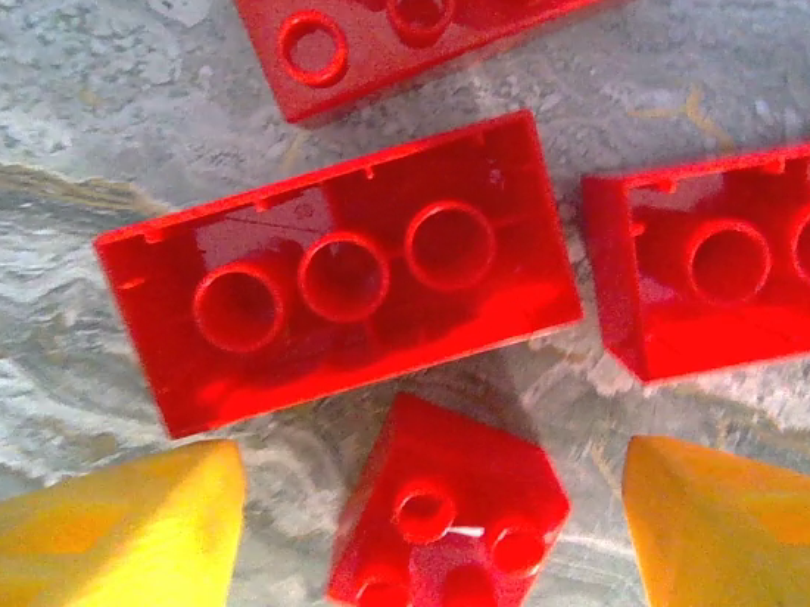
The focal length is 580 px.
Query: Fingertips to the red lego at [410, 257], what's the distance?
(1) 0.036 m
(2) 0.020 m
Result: 1
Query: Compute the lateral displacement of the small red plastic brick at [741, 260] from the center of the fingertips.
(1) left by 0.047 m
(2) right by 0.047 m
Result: 2
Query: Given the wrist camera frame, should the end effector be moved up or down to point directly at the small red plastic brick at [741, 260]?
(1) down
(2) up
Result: 2
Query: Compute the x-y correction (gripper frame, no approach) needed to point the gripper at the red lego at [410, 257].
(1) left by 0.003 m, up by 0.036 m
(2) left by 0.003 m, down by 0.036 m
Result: 1
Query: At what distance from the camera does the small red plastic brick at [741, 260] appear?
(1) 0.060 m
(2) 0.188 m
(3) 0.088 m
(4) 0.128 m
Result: 3
